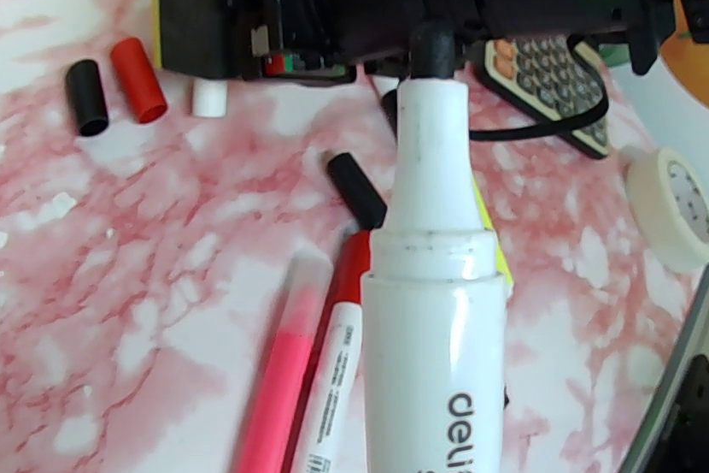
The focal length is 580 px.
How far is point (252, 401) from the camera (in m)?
0.210
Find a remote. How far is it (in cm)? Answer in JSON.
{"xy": [552, 82], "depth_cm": 42.8}
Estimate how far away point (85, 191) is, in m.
0.192
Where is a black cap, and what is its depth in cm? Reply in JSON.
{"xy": [87, 97], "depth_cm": 19.0}
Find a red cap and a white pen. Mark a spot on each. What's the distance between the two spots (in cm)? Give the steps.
Red cap: at (138, 79), depth ≈ 20.8 cm
White pen: at (432, 356), depth ≈ 5.4 cm
Gap in the image plane ≈ 14.9 cm
Depth gap = 20.8 - 5.4 = 15.4 cm
Distance = √(gap in the image plane² + depth gap²) = √(14.9² + 15.4²) = 21.4 cm
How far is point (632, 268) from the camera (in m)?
0.441
